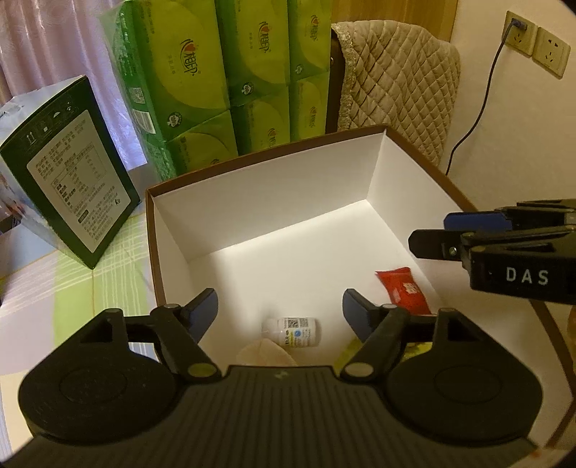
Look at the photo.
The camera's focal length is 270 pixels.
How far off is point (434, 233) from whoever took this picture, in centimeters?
about 14.4 centimeters

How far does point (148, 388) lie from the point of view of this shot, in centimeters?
about 4.9 centimeters

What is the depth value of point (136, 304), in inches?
about 10.2 inches

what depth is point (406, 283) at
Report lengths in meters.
about 0.247 meters

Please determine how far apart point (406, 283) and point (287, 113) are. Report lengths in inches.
about 9.4 inches

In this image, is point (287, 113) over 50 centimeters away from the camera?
no

